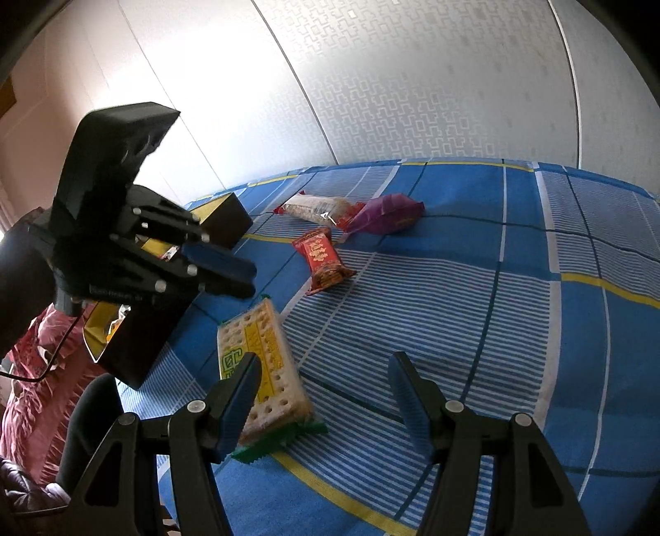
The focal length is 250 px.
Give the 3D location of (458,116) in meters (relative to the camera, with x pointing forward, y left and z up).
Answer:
(0.234, -0.169, 0.217)

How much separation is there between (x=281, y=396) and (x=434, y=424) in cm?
7.0

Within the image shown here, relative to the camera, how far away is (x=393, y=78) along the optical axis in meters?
0.236

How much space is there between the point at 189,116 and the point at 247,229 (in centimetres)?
44.7

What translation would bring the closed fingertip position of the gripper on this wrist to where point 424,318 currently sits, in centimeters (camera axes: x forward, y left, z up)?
(0.5, -5.5, 2.0)

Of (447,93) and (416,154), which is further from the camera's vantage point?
(416,154)

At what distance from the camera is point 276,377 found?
11.9 cm

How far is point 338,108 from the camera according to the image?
31.3 centimetres

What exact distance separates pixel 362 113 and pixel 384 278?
0.282 m

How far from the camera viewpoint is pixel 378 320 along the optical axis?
0.478 ft

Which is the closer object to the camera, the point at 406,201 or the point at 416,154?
the point at 406,201

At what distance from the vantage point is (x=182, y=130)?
511 millimetres

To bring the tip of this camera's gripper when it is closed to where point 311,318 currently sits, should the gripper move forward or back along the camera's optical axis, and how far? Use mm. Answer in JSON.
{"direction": "forward", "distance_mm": 40}

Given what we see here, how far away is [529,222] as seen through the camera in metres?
0.141

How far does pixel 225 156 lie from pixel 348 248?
50.4cm

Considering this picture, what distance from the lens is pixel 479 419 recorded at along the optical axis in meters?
0.061

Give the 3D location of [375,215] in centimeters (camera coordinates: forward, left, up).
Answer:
(16.6, -3.4, 5.0)

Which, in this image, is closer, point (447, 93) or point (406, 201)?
point (406, 201)

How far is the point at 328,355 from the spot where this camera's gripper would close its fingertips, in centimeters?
1.5

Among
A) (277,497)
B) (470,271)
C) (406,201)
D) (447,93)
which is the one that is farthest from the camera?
(447,93)

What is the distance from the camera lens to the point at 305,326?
0.166m

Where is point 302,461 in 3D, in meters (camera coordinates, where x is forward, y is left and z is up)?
(0.103, 0.011, -0.085)

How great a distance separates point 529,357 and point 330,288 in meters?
0.136

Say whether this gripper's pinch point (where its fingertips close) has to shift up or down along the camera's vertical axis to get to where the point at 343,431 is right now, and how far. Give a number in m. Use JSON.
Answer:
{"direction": "down", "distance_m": 0.033}

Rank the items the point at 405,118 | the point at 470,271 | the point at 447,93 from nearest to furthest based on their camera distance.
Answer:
the point at 470,271 → the point at 447,93 → the point at 405,118

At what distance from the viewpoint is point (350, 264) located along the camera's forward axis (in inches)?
7.53

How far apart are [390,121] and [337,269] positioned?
0.872 feet
